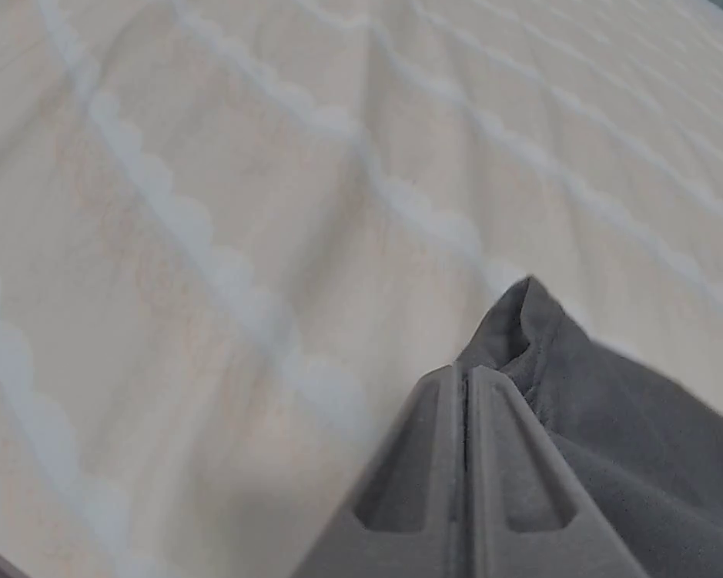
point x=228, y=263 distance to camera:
5.7 inches
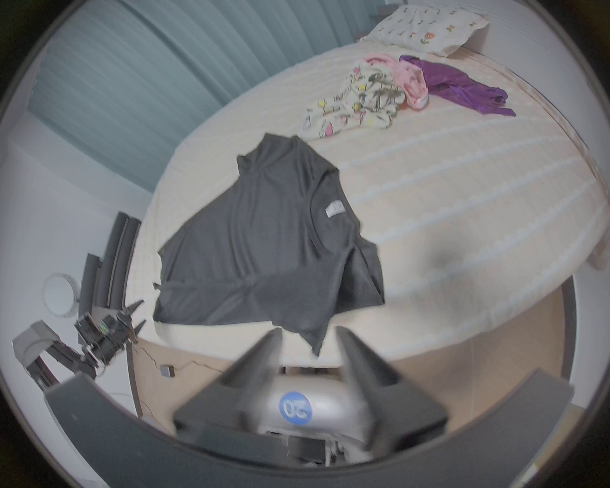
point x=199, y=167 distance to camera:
23.2 inches
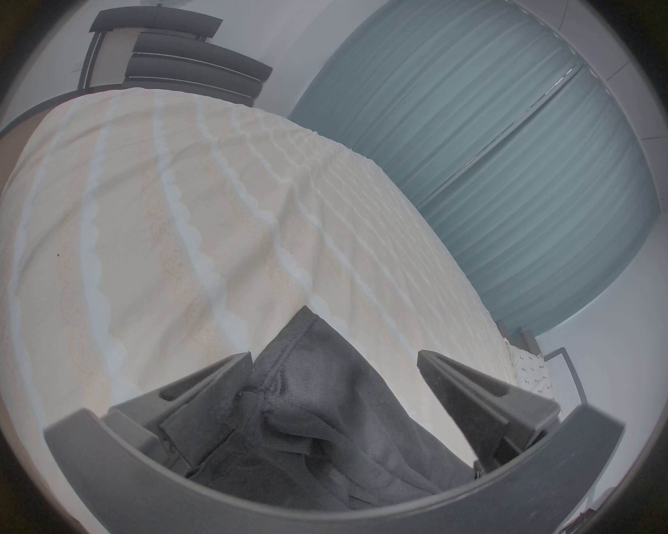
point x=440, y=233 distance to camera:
51.0 inches
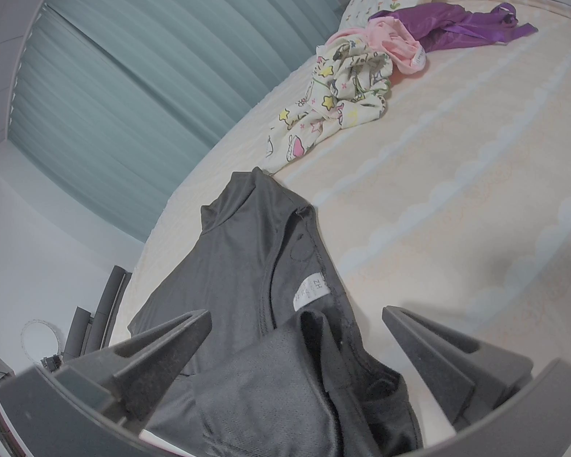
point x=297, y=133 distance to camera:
9.9 inches
